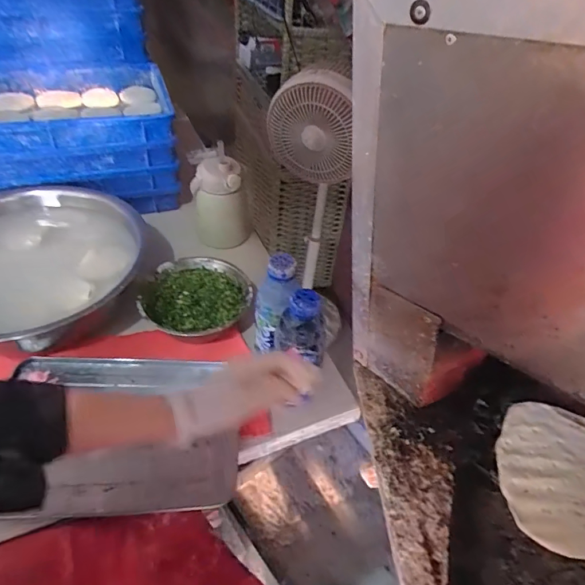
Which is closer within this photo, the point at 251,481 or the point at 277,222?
the point at 251,481

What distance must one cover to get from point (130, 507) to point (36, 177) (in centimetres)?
66.0

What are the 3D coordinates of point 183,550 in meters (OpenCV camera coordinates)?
(-0.144, 0.340, 0.571)

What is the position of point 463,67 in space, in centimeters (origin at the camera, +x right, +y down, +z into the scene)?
(11.5, -15.2, 29.2)

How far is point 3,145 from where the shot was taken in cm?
78.4

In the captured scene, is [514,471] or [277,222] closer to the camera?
[514,471]

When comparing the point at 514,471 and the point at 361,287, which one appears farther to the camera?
the point at 361,287

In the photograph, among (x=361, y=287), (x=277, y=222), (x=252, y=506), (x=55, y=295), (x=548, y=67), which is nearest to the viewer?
(x=548, y=67)

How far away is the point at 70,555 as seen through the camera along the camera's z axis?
48.4cm

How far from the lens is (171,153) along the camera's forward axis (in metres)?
0.904

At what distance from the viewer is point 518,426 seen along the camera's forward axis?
0.466m

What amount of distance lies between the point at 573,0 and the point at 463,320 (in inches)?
10.67

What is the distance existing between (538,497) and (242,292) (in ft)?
1.685

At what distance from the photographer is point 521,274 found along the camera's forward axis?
1.149 ft

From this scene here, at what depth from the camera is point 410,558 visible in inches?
18.20

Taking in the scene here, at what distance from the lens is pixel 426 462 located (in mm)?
528

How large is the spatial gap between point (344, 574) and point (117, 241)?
0.711 metres

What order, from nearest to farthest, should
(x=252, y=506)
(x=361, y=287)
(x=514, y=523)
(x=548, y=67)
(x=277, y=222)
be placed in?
(x=548, y=67) < (x=514, y=523) < (x=361, y=287) < (x=252, y=506) < (x=277, y=222)

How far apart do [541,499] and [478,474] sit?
5.7cm

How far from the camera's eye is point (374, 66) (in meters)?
0.337

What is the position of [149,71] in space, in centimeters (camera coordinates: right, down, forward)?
(-34.7, -53.4, 103.8)

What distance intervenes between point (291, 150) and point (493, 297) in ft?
2.481

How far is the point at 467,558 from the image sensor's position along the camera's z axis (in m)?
0.391
